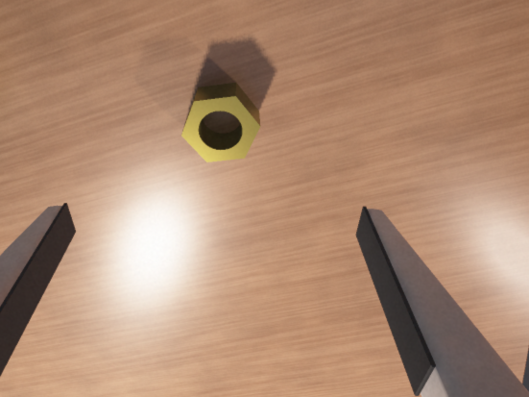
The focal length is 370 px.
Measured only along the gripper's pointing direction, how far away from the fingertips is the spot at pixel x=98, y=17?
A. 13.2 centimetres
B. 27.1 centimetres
A. 13.2 centimetres
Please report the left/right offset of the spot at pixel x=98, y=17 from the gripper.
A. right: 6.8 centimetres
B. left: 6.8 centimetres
B. left: 6.8 centimetres
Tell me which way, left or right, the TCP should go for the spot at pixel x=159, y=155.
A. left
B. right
A. left
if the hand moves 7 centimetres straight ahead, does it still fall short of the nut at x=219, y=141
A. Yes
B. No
A. Yes
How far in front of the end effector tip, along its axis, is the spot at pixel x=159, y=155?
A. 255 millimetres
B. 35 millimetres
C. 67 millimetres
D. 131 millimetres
D. 131 millimetres
